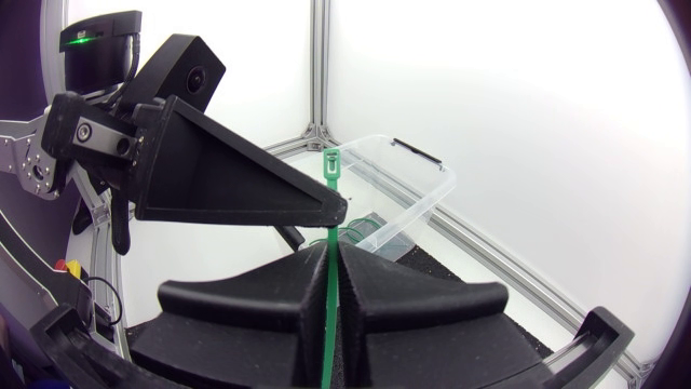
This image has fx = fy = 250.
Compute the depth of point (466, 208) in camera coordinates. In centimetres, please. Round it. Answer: 49 centimetres
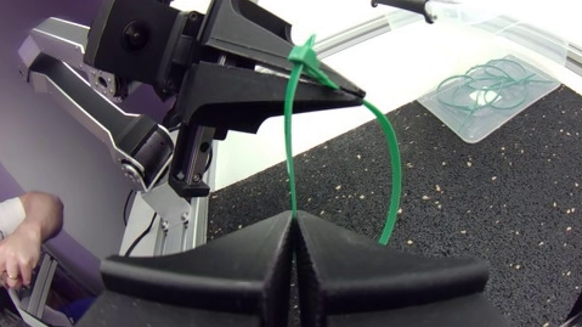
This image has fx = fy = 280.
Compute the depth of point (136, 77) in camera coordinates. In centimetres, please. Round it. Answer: 13 centimetres
